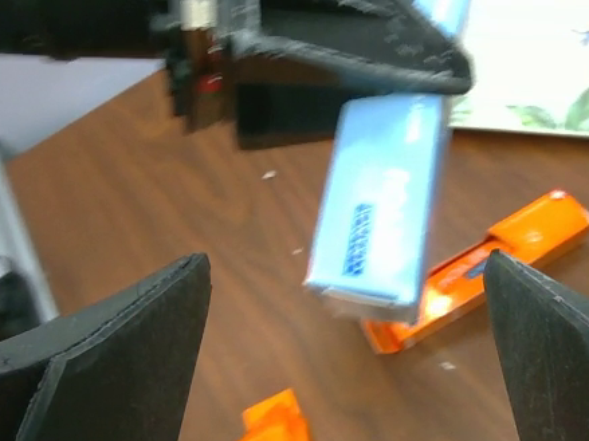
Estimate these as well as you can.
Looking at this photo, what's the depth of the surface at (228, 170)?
I'd say 0.505 meters.
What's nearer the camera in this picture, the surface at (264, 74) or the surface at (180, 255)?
Looks like the surface at (264, 74).
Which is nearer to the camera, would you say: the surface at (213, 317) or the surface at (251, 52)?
Should be the surface at (251, 52).
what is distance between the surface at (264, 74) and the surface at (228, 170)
Straight line: 0.355 meters.
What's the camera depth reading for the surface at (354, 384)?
The depth is 0.372 meters.
